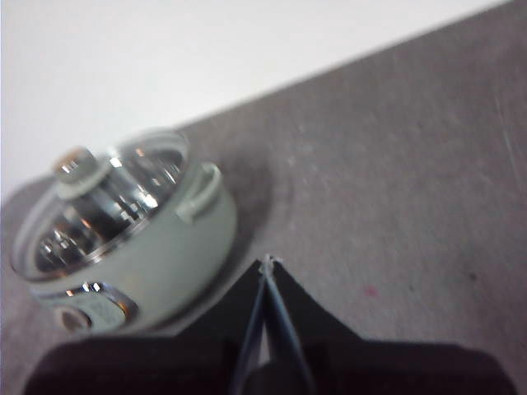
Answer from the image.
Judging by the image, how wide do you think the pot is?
0.216 m
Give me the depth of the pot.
0.366 m
